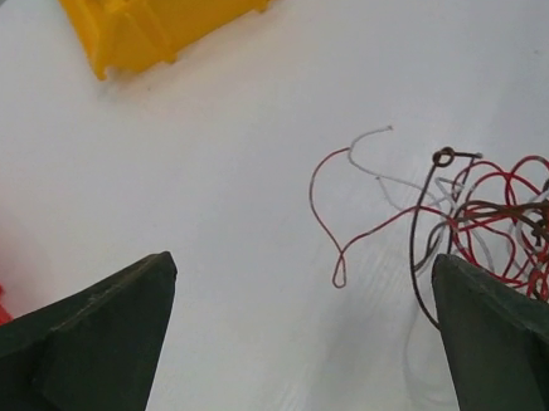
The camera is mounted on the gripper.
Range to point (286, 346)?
Around 12.7 in.
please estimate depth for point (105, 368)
Around 4.2 in.
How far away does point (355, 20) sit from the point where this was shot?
Around 15.8 in.
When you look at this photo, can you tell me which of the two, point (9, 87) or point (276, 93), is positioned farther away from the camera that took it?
Point (9, 87).
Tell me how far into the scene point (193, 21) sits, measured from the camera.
Around 15.9 in.
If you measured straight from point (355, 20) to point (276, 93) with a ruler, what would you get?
Around 3.6 in.
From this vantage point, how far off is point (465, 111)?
Around 13.9 in.
